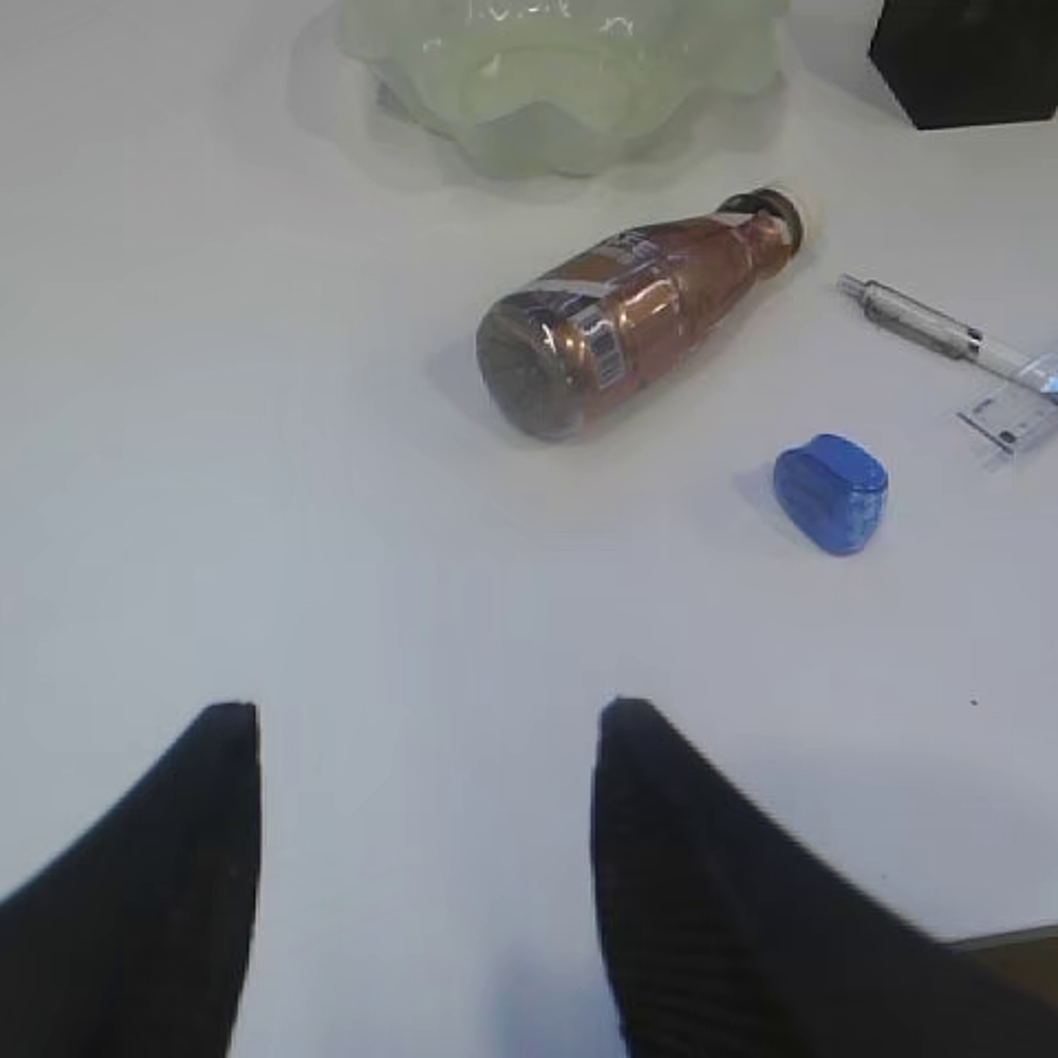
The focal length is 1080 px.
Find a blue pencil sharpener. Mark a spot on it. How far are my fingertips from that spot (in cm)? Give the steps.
Where the fingertips would meet: at (427, 779), depth ≈ 12.0 cm
Blue pencil sharpener: at (829, 483), depth ≈ 38.0 cm
Forward = object depth - fingertip depth = 38.0 - 12.0 = 26.0 cm
Right of the fingertips ≈ 14.5 cm
Down from the fingertips ≈ -3.5 cm
Total distance = sqrt(forward^2 + right^2 + down^2) = sqrt(26.0^2 + 14.5^2 + (-3.5)^2) = 30.0 cm
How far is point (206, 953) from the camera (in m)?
0.09
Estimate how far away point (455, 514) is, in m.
0.41
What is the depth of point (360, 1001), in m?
0.31
